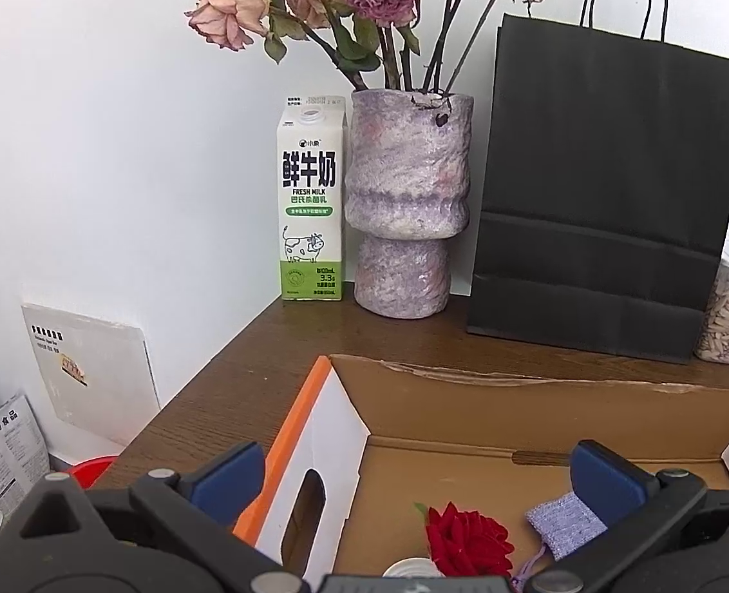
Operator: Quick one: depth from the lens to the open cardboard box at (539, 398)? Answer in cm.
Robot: Around 30.1 centimetres
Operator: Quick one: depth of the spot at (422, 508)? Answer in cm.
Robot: Around 27.9 centimetres
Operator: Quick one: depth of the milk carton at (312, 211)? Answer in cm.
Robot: Around 52.7 centimetres
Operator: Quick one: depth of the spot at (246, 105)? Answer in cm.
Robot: Around 60.4 centimetres
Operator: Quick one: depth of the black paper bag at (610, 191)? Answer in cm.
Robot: Around 41.0 centimetres
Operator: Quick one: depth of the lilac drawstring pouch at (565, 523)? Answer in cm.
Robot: Around 24.5 centimetres
